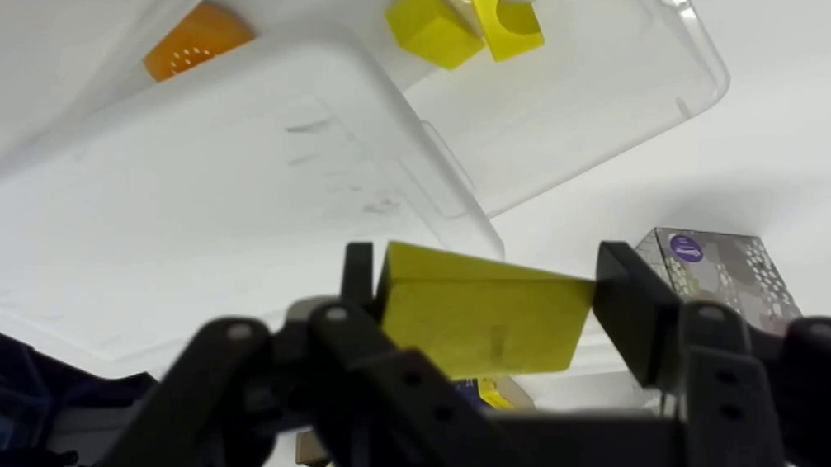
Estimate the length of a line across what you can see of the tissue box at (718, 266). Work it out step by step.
True size ≈ 13.8 cm
Endpoints: (647, 235), (793, 298)
Apparent size = √((793 - 647)² + (298 - 235)²) = 159 px
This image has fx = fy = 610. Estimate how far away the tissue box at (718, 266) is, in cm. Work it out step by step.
Depth = focal length · true size / apparent size = 610 · 13.8 / 159 = 52.9 cm
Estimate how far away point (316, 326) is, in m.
0.119
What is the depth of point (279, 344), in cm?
12.1
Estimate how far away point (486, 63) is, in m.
0.408
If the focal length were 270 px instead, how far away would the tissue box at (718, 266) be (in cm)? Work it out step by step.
Depth = focal length · true size / apparent size = 270 · 13.8 / 159 = 23.4 cm
